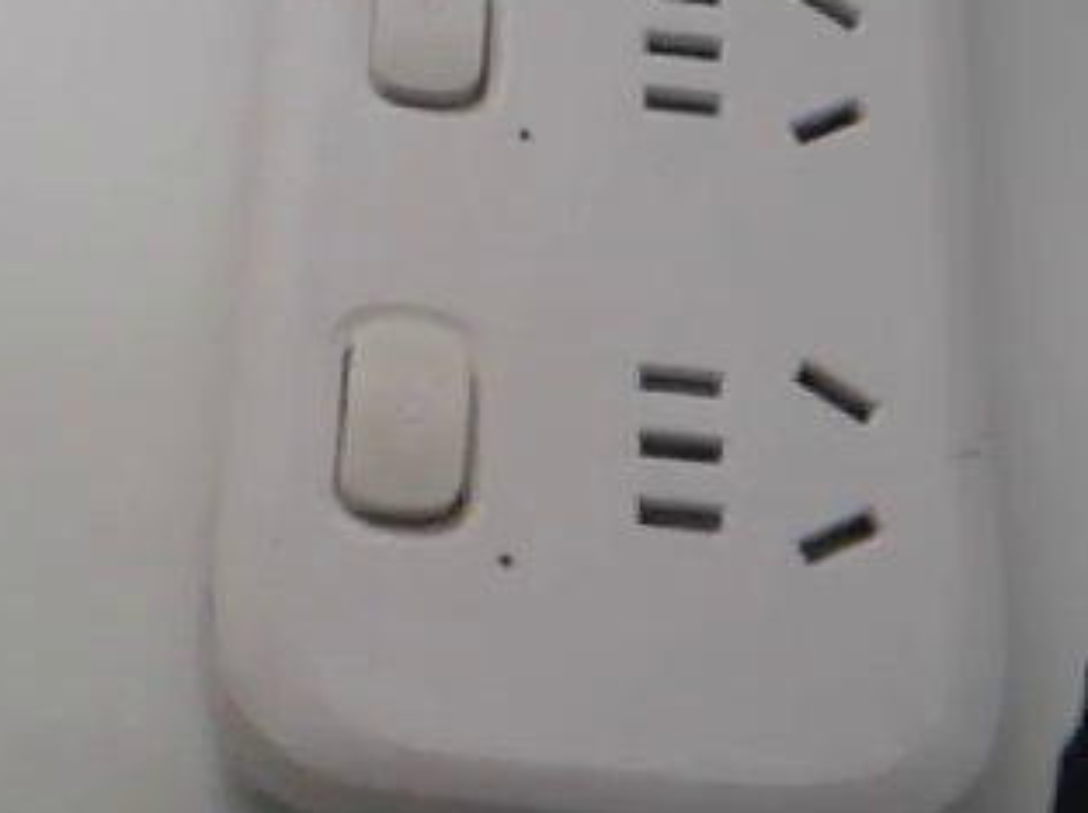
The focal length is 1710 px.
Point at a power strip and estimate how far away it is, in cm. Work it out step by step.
Location: (603, 543)
Edge pixels: (252, 239), (968, 239)
Size in the image = 968 - 252 = 716 px
Real size ≈ 6.7 cm
Distance = focal length * real size / size in the image = 1710 * 6.7 / 716 = 16.0 cm
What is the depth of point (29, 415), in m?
0.178
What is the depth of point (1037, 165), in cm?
19.8
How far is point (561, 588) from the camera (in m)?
0.145
